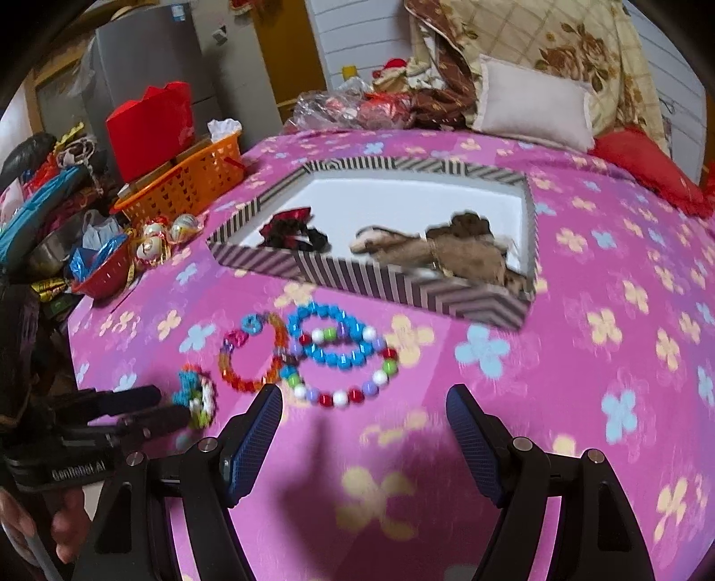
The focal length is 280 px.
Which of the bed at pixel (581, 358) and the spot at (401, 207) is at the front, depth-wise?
It's the bed at pixel (581, 358).
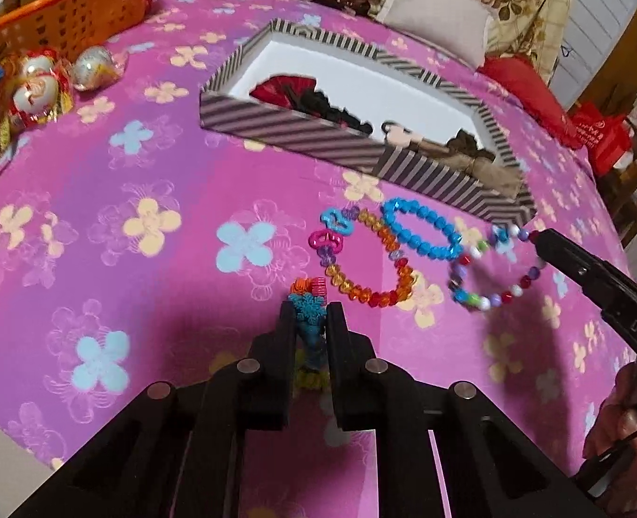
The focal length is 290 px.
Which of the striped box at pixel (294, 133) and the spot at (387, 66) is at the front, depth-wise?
It's the striped box at pixel (294, 133).
